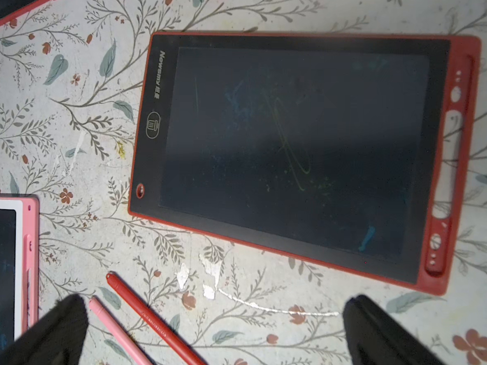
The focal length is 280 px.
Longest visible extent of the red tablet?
23 cm
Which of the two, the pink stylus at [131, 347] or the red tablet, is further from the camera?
the pink stylus
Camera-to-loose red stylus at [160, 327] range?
22 cm
